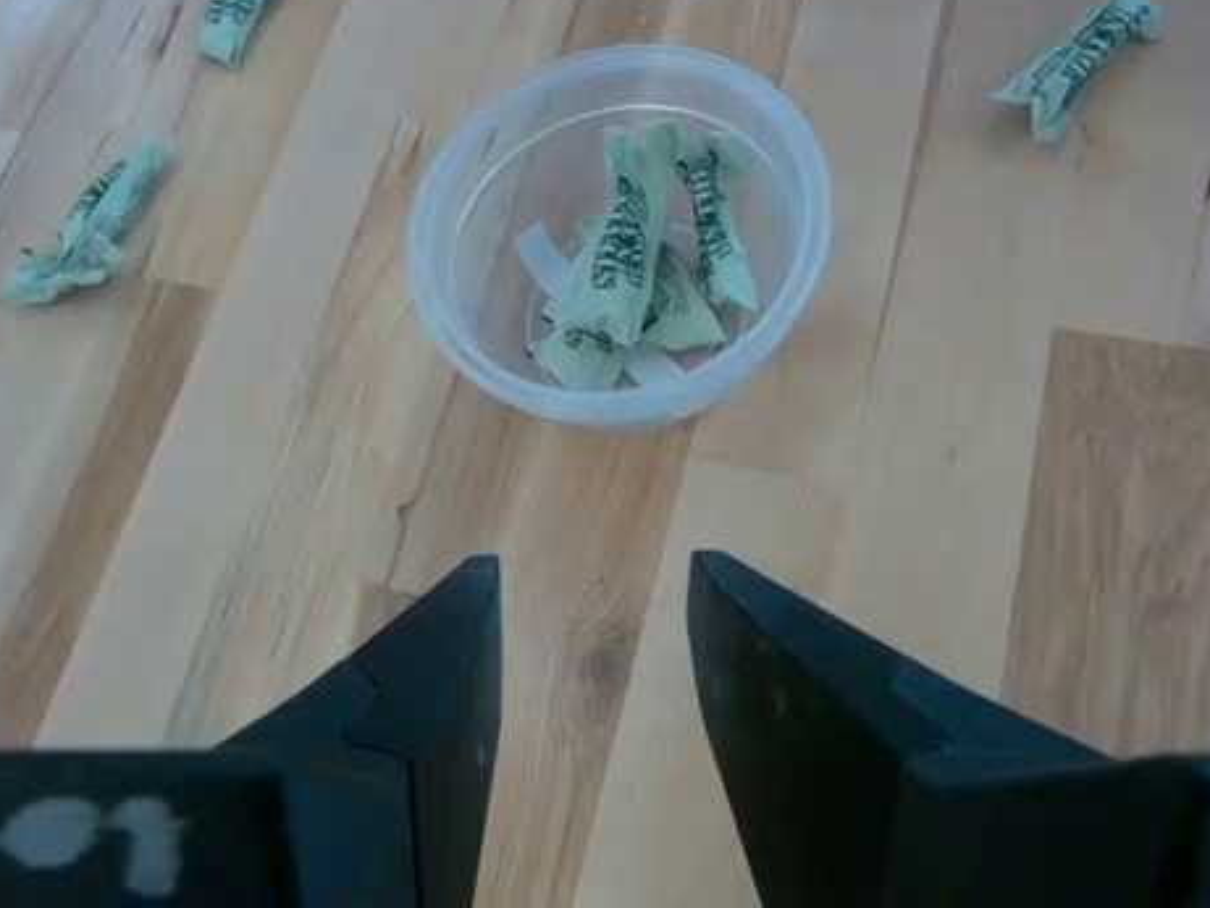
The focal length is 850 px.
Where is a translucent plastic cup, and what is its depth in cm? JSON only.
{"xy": [515, 177], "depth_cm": 24.8}
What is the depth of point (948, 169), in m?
0.252
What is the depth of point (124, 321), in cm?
31.2
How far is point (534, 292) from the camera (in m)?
0.269
